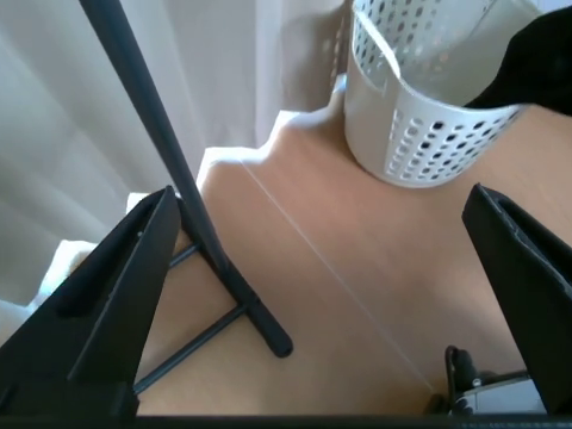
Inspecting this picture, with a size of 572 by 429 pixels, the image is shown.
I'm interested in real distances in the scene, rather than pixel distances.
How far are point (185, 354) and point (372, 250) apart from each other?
0.439 metres

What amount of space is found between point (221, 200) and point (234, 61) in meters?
0.328

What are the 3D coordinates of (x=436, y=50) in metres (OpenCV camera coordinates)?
(0.366, -0.399, 0.935)

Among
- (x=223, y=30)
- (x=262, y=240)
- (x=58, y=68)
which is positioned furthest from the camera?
(x=262, y=240)

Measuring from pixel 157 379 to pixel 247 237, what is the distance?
328mm

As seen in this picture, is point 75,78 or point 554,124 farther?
point 554,124

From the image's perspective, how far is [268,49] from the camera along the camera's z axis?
2.315 feet

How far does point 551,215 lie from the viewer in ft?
2.930

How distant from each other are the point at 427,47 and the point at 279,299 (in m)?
0.696

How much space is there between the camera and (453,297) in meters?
0.810

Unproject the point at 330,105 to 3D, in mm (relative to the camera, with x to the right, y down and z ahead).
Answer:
(116, -284, 1012)

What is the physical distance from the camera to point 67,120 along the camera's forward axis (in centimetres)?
60.7

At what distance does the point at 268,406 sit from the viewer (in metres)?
0.720

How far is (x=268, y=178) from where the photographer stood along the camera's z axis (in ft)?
3.037

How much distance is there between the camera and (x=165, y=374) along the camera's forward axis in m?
0.739

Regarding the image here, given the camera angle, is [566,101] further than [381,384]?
No

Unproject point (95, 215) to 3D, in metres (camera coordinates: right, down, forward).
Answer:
(-0.347, 0.001, 0.718)

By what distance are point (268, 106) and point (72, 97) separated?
0.400m

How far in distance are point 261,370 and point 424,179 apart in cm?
52.3

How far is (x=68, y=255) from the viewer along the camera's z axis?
2.710 feet

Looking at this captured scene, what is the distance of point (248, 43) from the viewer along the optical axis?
2.114 ft

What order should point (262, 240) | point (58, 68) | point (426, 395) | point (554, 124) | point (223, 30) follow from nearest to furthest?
point (58, 68) < point (223, 30) < point (426, 395) < point (262, 240) < point (554, 124)
